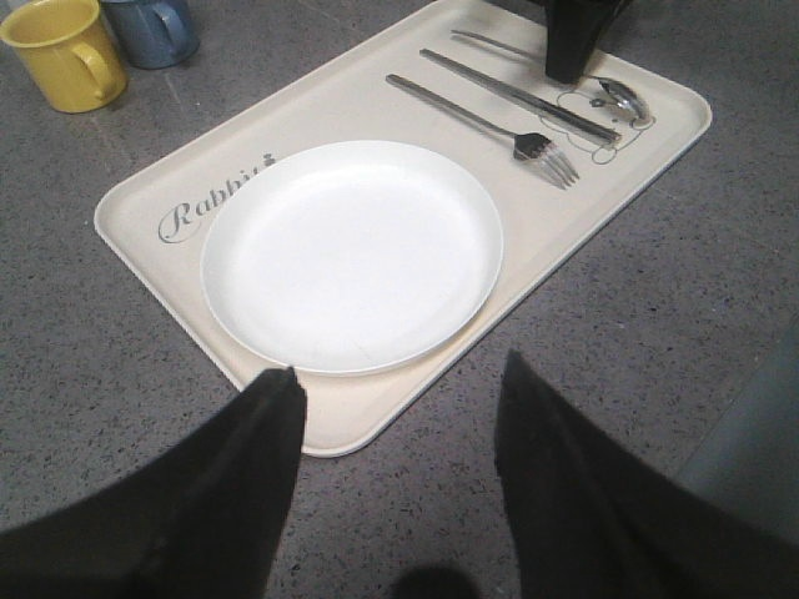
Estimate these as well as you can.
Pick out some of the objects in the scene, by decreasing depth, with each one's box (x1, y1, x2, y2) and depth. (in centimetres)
1. blue mug: [101, 0, 200, 69], 51.4 cm
2. yellow mug: [0, 0, 127, 112], 46.3 cm
3. silver spoon: [451, 30, 652, 125], 45.7 cm
4. silver knife: [419, 49, 622, 146], 45.6 cm
5. silver fork: [386, 74, 579, 188], 43.0 cm
6. beige tray: [95, 0, 712, 457], 42.4 cm
7. white plate: [201, 141, 503, 374], 38.7 cm

